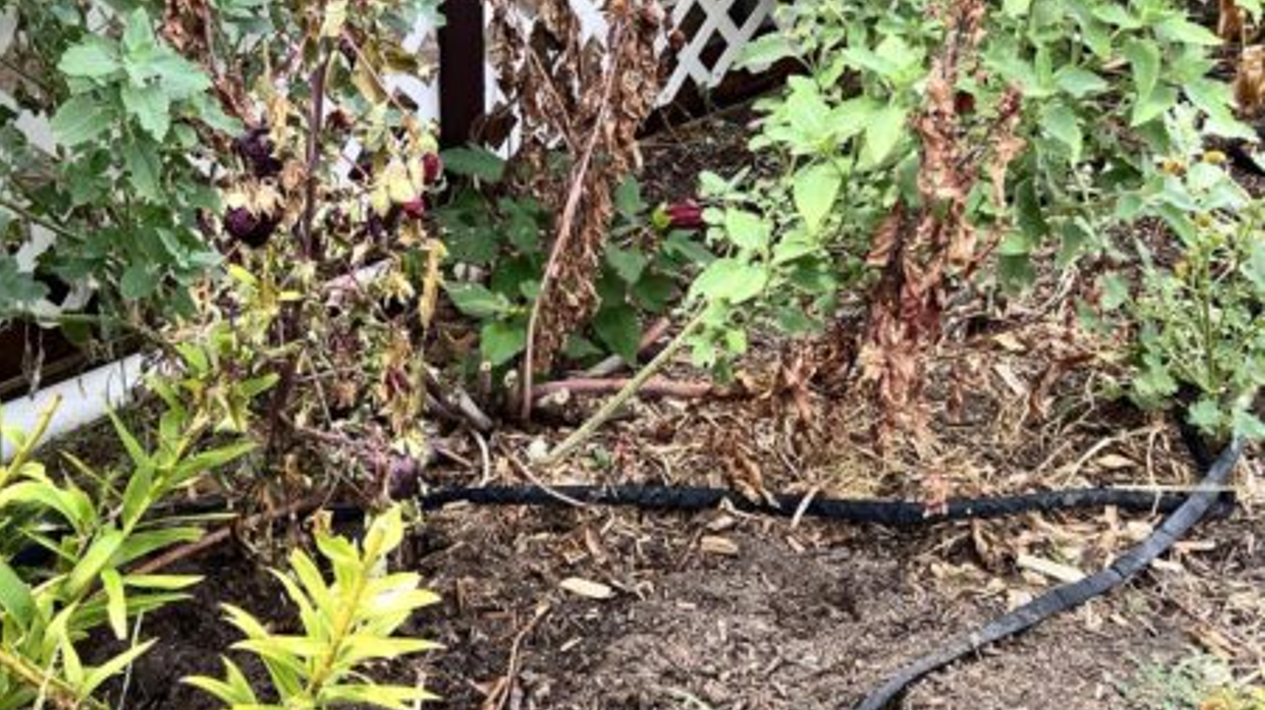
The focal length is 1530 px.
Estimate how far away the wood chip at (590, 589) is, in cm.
254.3
